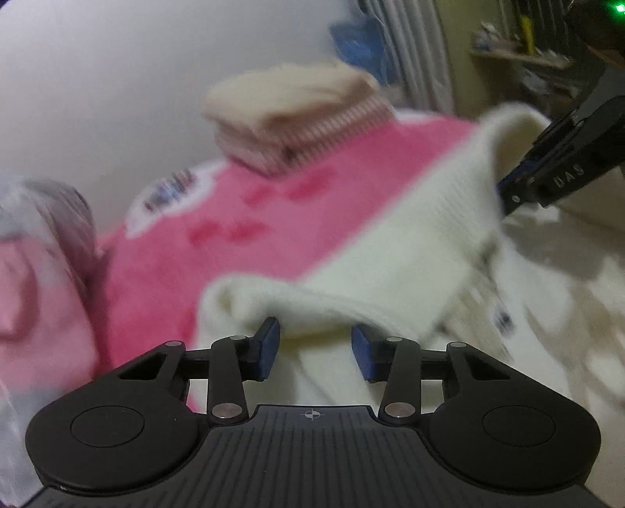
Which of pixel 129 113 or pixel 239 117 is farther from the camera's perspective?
pixel 129 113

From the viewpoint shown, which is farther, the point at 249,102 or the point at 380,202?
the point at 249,102

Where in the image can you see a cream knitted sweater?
[410,242]

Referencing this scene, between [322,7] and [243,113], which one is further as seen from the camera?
[322,7]

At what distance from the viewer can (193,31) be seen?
2.911 feet

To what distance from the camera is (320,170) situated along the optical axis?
0.387 metres

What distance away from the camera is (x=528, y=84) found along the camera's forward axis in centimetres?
152.0

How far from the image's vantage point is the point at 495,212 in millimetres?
184

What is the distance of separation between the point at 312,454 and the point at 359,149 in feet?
1.328

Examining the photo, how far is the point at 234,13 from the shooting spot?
92.3 cm

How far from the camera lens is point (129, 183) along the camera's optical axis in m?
1.057

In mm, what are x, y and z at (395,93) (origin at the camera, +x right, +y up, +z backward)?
(412, 825, -1269)

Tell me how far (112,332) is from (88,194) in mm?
1083

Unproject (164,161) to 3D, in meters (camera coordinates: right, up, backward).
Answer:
(-0.650, 0.417, -1.108)

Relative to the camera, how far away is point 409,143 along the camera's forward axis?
366mm

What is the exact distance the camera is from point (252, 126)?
14.04 inches

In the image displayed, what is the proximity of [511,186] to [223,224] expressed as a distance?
1.077 ft

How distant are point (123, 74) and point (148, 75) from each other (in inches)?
4.51
